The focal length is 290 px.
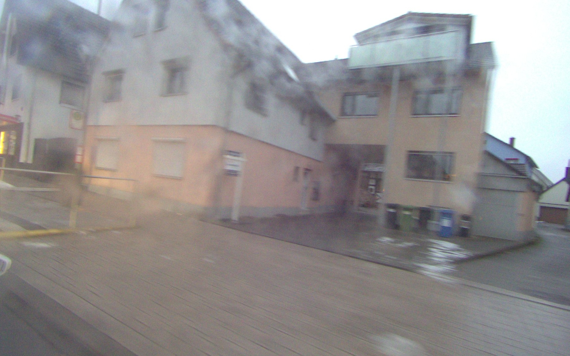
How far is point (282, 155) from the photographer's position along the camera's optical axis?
41.0ft

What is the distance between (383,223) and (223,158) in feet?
25.0

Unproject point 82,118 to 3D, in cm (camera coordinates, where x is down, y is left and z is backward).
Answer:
(-270, 853, -1226)

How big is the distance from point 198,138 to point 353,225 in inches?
277

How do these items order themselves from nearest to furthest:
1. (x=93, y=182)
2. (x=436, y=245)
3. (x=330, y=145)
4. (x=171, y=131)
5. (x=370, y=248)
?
(x=370, y=248) → (x=436, y=245) → (x=171, y=131) → (x=93, y=182) → (x=330, y=145)

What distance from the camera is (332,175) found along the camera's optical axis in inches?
686

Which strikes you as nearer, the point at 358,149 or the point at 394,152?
the point at 394,152

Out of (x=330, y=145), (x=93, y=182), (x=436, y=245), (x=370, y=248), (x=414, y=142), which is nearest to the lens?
(x=370, y=248)

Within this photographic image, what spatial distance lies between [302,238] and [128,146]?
7.85 meters

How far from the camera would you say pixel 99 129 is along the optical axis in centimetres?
1242

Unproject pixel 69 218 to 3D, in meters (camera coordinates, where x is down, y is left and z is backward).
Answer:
(0.72, 4.96, -6.69)

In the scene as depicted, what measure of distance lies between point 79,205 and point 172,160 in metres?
4.14

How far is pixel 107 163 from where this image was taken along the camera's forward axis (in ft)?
39.2

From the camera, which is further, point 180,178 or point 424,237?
point 424,237

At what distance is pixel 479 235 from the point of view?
13460 mm

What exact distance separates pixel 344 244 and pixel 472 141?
8.83 m

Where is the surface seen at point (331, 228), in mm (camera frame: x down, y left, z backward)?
(1464, -1610, -10492)

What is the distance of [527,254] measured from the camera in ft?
35.2

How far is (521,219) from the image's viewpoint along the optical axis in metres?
13.0

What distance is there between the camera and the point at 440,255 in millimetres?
7705

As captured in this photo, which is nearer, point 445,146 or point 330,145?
point 445,146

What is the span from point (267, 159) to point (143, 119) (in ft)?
15.6

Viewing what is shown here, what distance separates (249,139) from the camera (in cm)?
1044
